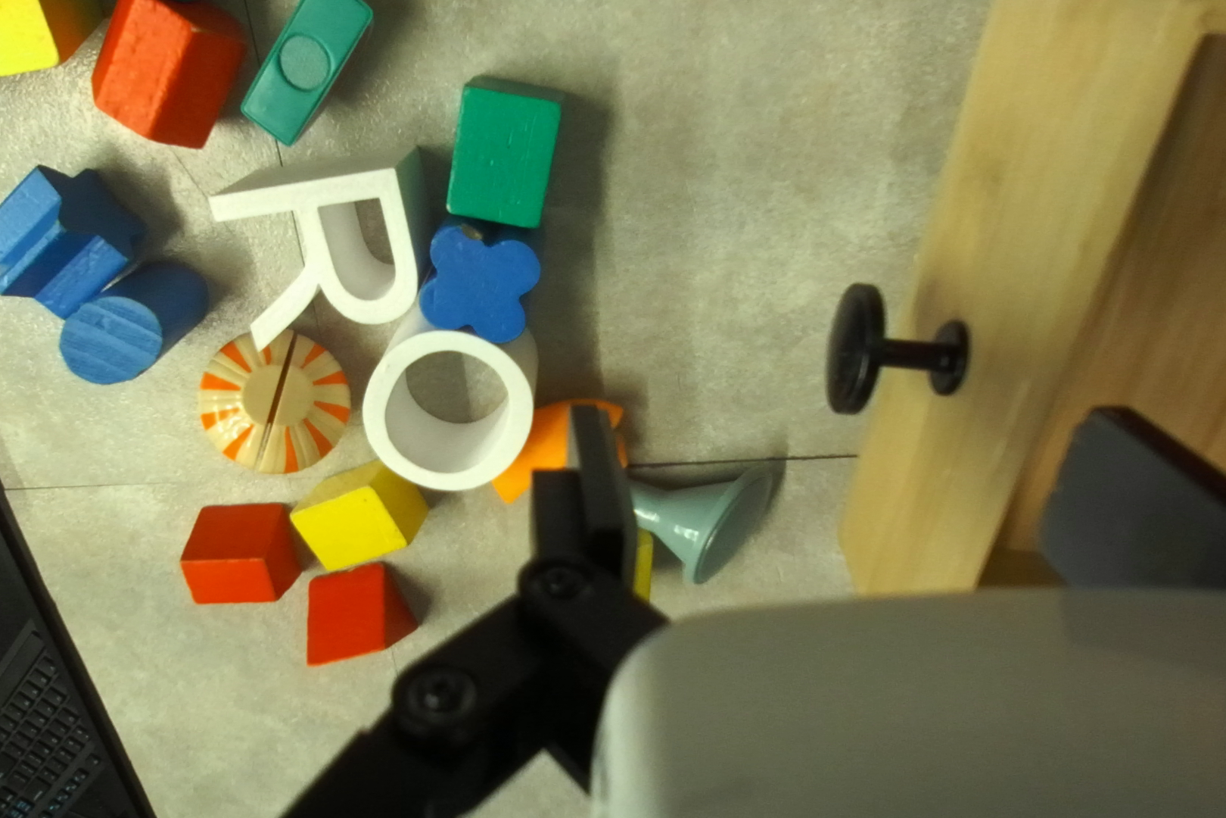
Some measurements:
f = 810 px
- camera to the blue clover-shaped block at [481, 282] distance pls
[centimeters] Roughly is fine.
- 27 cm.
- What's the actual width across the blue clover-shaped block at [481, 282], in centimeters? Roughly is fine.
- 3 cm.
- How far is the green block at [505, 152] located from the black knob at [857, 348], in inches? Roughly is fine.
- 5 in.
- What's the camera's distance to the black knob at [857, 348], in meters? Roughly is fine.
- 0.18 m.
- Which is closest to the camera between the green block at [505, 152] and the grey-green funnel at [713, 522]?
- The green block.
